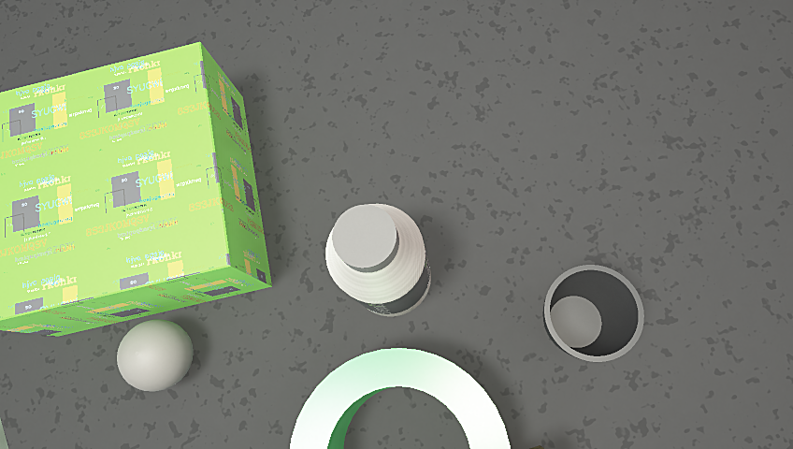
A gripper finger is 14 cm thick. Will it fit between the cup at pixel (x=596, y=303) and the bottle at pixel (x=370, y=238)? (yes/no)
No.

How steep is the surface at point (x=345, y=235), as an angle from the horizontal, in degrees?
0°.

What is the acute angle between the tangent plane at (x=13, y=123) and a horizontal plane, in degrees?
0°.

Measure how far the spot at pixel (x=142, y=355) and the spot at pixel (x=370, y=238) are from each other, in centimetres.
16 cm.

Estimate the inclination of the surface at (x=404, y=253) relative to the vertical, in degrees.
30°.

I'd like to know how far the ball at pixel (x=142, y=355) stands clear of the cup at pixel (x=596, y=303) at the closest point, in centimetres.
21 cm.

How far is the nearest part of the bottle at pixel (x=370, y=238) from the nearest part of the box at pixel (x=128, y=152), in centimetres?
5 cm.

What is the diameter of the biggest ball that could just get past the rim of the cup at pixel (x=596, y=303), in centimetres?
4 cm.

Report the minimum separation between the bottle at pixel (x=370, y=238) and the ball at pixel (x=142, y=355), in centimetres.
10 cm.

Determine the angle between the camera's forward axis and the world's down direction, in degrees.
16°.

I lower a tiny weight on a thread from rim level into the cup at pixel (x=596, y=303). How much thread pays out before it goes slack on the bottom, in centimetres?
5 cm.

